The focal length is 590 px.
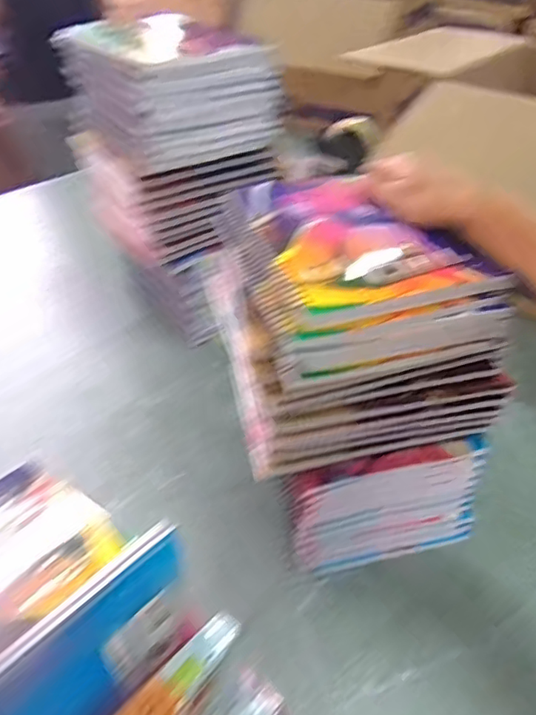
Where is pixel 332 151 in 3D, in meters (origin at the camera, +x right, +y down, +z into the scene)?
(0.130, -0.409, 1.158)

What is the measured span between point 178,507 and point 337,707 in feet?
0.778

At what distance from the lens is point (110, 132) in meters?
0.752

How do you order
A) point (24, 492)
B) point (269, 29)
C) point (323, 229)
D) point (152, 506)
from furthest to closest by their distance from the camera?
point (269, 29) > point (152, 506) > point (24, 492) > point (323, 229)

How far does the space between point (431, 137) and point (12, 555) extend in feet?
3.022

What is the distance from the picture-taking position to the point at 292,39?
1469 millimetres

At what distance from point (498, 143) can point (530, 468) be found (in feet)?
2.086

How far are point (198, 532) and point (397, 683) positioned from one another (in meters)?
0.219

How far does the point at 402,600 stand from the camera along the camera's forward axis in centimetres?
49.4

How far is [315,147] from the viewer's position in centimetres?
116.3

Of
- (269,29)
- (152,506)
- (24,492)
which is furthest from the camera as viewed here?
(269,29)

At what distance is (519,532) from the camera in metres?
0.559

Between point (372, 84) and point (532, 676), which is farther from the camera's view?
point (372, 84)

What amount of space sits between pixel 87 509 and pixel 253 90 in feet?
1.613

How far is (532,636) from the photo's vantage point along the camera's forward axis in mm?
479

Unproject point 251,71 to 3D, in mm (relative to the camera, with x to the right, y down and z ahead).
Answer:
(-16, -330, 687)

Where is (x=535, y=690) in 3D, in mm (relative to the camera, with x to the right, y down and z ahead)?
(209, 260, 444)

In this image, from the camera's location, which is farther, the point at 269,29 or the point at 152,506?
the point at 269,29

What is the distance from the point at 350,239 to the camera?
421 millimetres

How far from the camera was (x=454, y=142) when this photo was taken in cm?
103.9

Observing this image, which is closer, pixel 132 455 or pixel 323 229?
pixel 323 229

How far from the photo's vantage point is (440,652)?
18.39 inches

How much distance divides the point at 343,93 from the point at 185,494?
1096 millimetres
